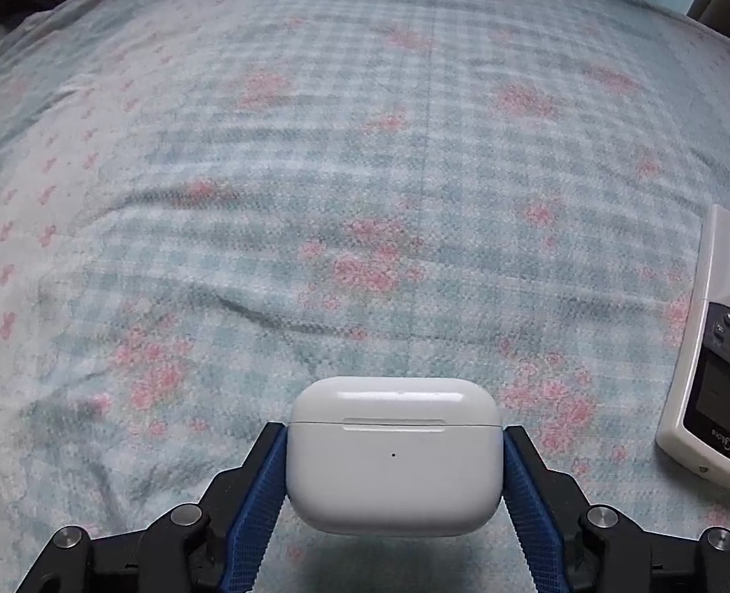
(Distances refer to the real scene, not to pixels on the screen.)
Q1. Measure the spot at pixel (223, 272) to the spot at pixel (362, 450), straight line.
A1. Straight-line distance, the spot at pixel (223, 272) to the spot at pixel (362, 450): 11.9 centimeters.

Q2. Does the spot at pixel (217, 353) appear closer to the camera than the spot at pixel (362, 450) in this picture?
A2. No

Q3. Please tell me the depth of the spot at pixel (701, 504) as seen from the camera.
A3. The z-distance from the camera to the spot at pixel (701, 504) is 12.7 centimeters.

Q4. Find the distance between the spot at pixel (223, 272) and the camera.
A4. The distance between the lens and the spot at pixel (223, 272) is 18.9 centimeters.

